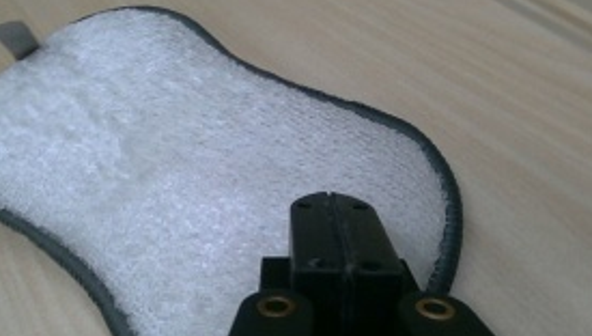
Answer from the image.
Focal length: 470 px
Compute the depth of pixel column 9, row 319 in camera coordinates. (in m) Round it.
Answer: 0.13
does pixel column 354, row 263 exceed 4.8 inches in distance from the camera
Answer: no
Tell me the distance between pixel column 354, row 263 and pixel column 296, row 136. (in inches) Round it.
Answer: 3
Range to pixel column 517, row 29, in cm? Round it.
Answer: 17
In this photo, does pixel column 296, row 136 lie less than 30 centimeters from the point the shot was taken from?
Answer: yes
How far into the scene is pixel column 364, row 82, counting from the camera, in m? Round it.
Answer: 0.16
